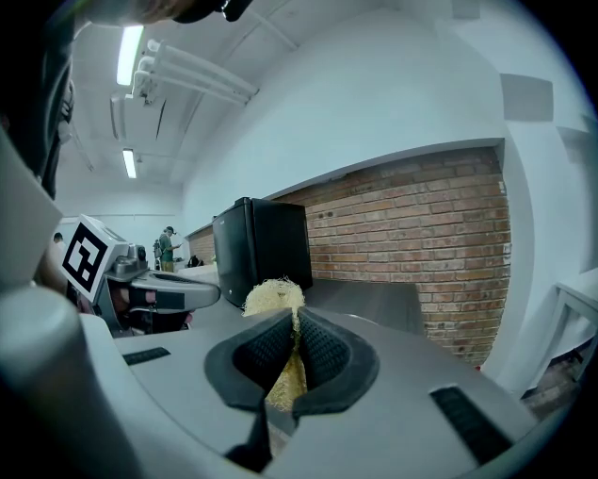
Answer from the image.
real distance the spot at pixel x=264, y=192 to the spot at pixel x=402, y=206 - 0.978 m
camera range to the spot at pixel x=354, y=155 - 0.655 m
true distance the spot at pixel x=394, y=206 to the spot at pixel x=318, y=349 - 0.823 m
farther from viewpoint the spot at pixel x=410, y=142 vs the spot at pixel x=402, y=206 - the spot at pixel x=402, y=206
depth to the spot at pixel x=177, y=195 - 3.032 m
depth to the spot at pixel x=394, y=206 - 0.679 m
